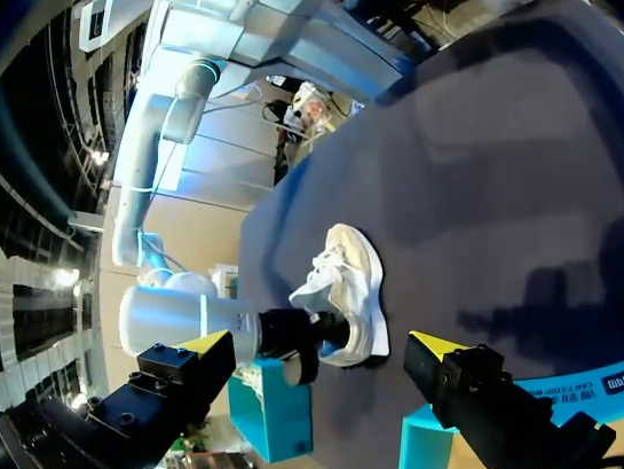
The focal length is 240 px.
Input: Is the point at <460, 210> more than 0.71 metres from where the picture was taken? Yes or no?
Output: no
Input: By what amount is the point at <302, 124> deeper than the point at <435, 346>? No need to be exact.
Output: 2.41 metres
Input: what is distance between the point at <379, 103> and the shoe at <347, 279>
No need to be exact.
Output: 0.44 metres
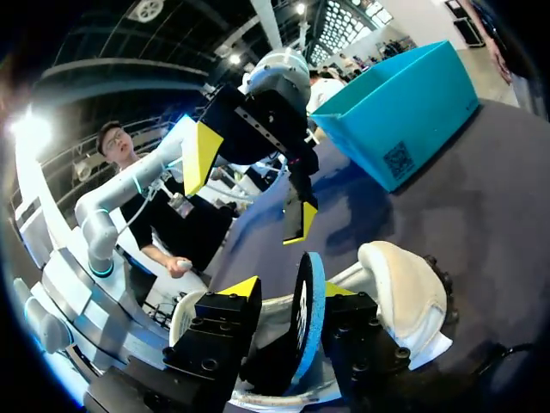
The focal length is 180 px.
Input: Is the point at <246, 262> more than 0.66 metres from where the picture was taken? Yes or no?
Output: no
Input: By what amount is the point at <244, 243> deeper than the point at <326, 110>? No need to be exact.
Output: 0.14 metres
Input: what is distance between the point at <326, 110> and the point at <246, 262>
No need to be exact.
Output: 0.52 metres
